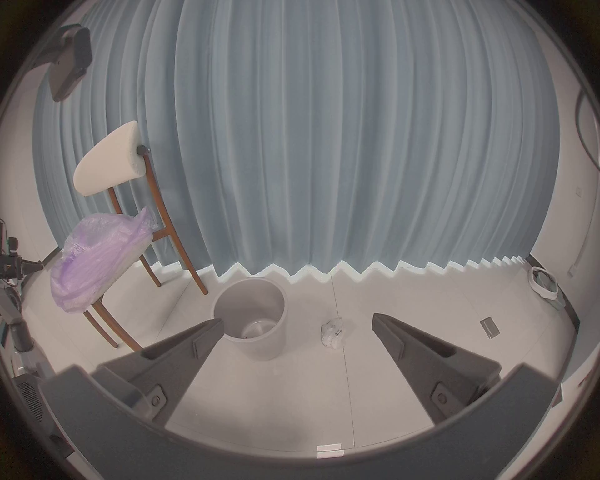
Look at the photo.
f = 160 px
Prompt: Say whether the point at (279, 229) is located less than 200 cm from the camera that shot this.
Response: yes

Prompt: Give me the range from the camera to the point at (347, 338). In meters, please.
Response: ~0.545 m

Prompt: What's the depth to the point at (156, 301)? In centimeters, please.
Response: ~65.4 cm

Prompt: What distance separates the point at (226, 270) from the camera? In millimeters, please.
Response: ~850 mm

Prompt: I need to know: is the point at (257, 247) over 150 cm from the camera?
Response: no

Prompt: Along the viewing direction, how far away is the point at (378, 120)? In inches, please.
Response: ~18.3 in

